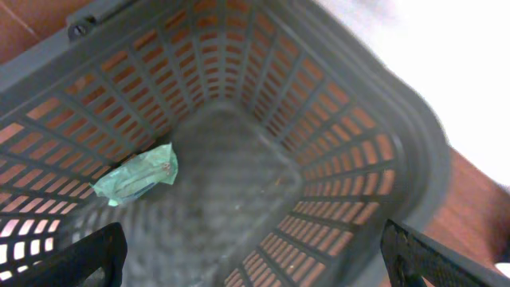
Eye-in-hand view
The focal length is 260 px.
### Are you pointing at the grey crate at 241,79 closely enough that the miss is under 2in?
yes

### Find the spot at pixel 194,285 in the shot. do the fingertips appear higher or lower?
higher

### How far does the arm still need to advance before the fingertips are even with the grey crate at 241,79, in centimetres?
32

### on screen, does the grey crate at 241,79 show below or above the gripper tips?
above

